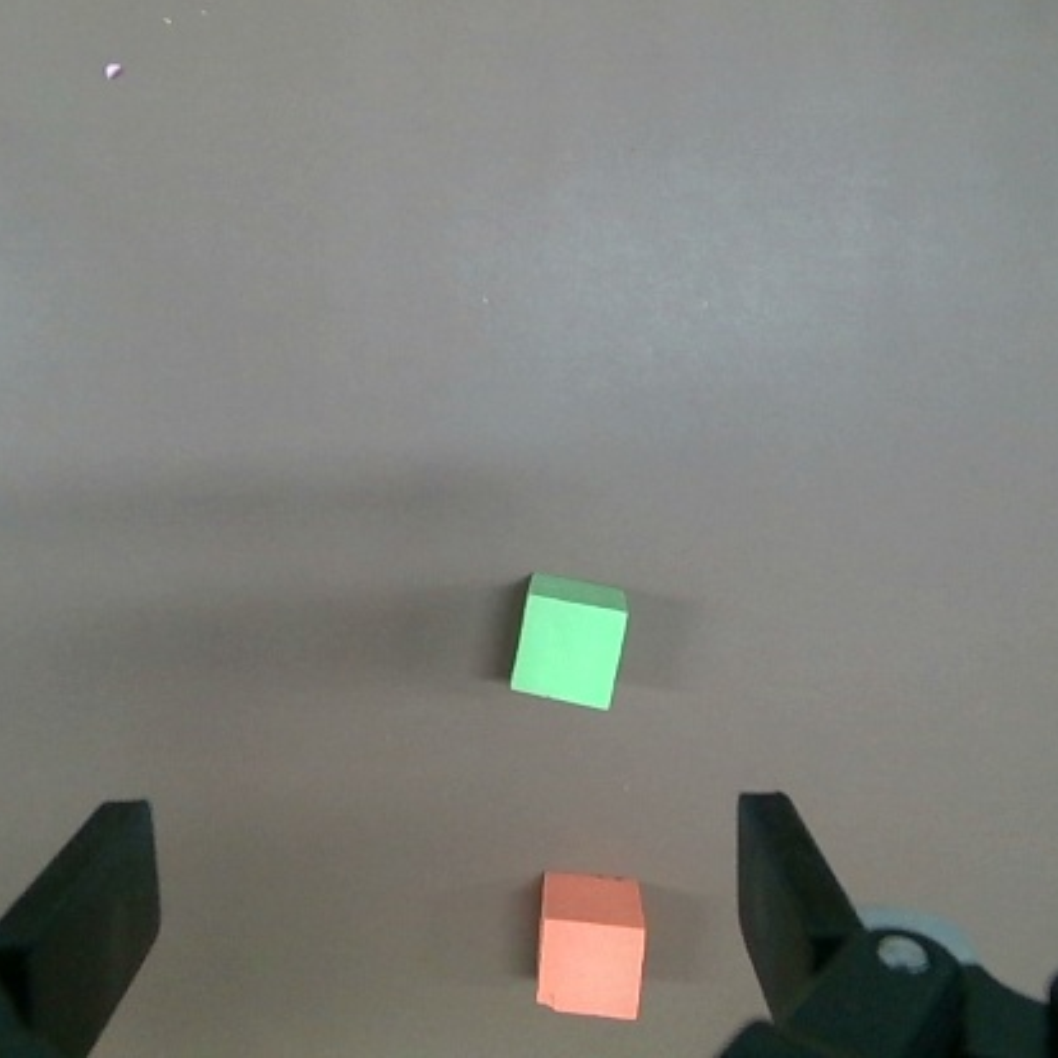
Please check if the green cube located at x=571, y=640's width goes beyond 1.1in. Yep.
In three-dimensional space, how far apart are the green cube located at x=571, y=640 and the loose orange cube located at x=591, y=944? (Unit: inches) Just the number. 7.5
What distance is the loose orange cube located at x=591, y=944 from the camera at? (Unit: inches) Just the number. 23.6
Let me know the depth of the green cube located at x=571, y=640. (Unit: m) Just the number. 0.582
